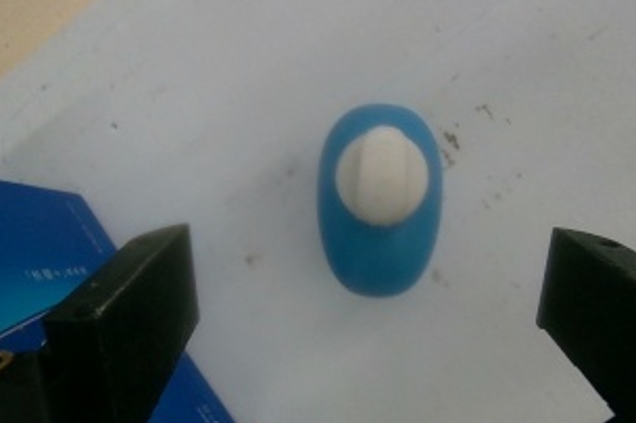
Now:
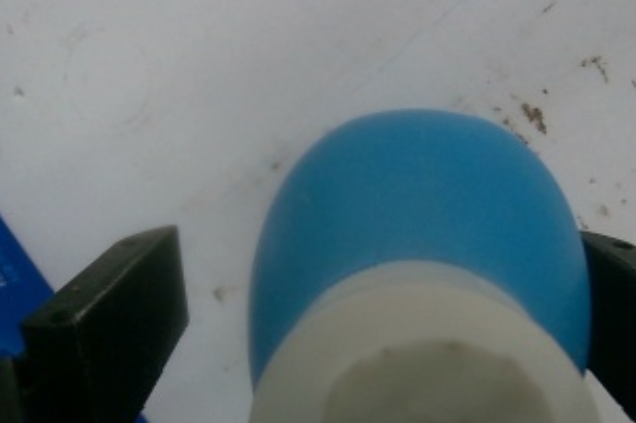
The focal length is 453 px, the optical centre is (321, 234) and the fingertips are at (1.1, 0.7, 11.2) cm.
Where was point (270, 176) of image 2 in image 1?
[286, 178]
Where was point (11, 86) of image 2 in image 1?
[109, 122]
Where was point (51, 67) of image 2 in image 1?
[139, 110]
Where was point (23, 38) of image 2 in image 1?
[121, 91]
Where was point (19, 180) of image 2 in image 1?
[108, 184]
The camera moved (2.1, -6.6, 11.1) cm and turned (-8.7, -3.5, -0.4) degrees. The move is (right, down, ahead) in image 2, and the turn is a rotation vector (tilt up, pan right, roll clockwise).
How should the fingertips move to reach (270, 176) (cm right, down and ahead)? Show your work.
Match in image 1: (286, 178)
Lens distortion: small
Without the rotation = (286, 178) rotated by (8.7, 3.5, 0.4) degrees = (314, 106)
Shift in y = 106 - 176 = -70 px
Pixels from centre = 106 - 234 = -128 px
Depth = (focal length * move down - pixels from centre * move ahead) / shift = (453 * (-6.6) - (-128) * 11.1) / (-70) = (-2989.8 - (-1420.8)) / (-70) = -1569 / (-70) = 22.4 cm
Right of the camera = (x - centre x) * depth / focal length = (270 - 321) * 22.4 / 453 = -2.5 cm
Down from the camera = (y - centre y) * depth / focal length = (176 - 234) * 22.4 / 453 = -2.9 cm
From the fingertips = (right, down, depth) - fingertips = (-2.5, -2.9, 22.4) - (1.1, 0.7, 11.2) = (-3.6, -3.6, 11.2) cm
Between the fingers? no
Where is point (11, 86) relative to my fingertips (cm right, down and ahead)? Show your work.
Match in image 1: (109, 122)
Lens distortion: small
Without the rotation = (109, 122) rotated by (8.7, 3.5, 0.4) degrees = (133, 48)
Shift in x = 133 - 11 = 122 px
Pixels from centre = 133 - 321 = -188 px
Depth = (focal length * move right - pixels from centre * move ahead) / shift = (453 * 2.1 - (-188) * 11.1) / 122 = (951.3 - (-2086.8)) / 122 = 3038.1 / 122 = 24.9 cm
Right of the camera ≈ -17.2 cm
Down from the camera ≈ -8.3 cm
From the fingertips = (right, down, depth) - fingertips = (-17.2, -8.3, 24.9) - (1.1, 0.7, 11.2) = (-18.3, -9.0, 13.7) cm
Between the fingers? no
